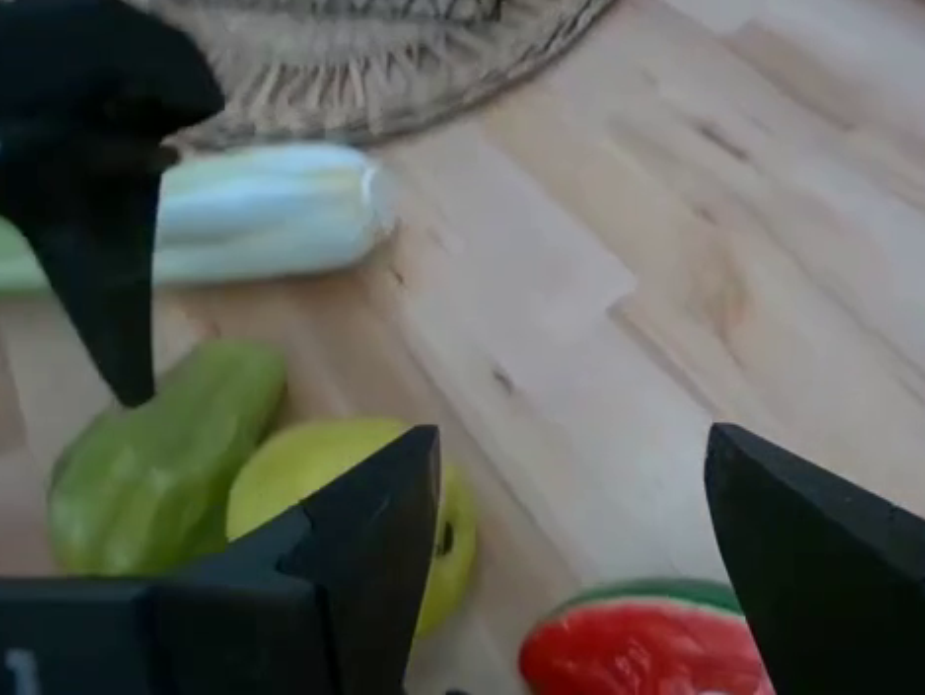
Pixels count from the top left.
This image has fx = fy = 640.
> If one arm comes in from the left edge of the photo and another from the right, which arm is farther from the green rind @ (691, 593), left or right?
left
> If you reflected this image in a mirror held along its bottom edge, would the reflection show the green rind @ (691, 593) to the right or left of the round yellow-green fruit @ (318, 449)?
right
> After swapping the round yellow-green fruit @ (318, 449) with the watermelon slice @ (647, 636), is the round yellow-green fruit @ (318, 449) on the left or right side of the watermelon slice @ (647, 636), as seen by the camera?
right
